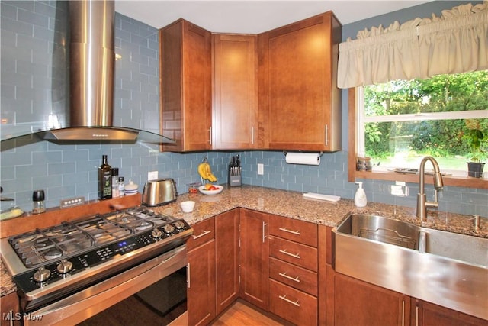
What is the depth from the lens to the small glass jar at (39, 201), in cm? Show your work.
Opposite edges: (38, 189), (38, 213)
Actual span parallel to the image plane ≈ 14.4 cm
Span in the image = 213 - 189 = 24 px
Focal length ≈ 240 px
Distance from the camera = focal length × actual span / span in the image = 240 × 14.4 / 24 = 144.0 cm
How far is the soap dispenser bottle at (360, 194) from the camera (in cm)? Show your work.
Opposite edges: (360, 181), (360, 207)
Actual span parallel to the image plane ≈ 21.1 cm
Span in the image = 207 - 181 = 26 px
Distance from the camera = focal length × actual span / span in the image = 240 × 21.1 / 26 = 194.8 cm
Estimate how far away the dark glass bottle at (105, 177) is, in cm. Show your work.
Opposite edges: (105, 154), (104, 199)
Actual span parallel to the image plane ≈ 32.9 cm
Span in the image = √((105 - 104)² + (199 - 154)²) = 45 px
Distance from the camera = focal length × actual span / span in the image = 240 × 32.9 / 45 = 175.5 cm
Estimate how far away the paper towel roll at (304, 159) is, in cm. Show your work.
Opposite edges: (285, 157), (320, 159)
Actual span parallel to the image plane ≈ 31.9 cm
Span in the image = √((320 - 285)² + (159 - 157)²) = 35 px
Distance from the camera = focal length × actual span / span in the image = 240 × 31.9 / 35 = 218.7 cm
